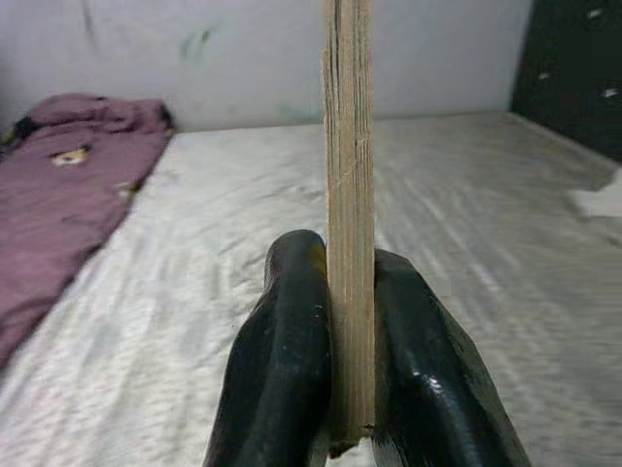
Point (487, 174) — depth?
The camera is 101.8 cm from point (487, 174).

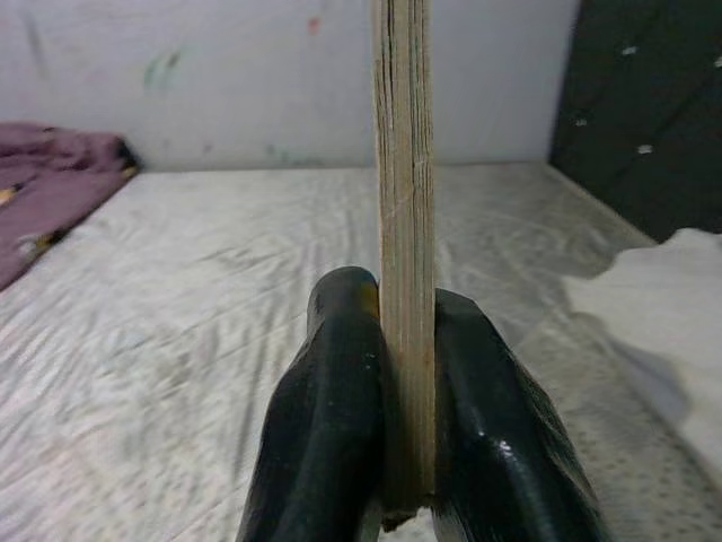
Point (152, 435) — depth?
The camera is 54.7 cm from point (152, 435).

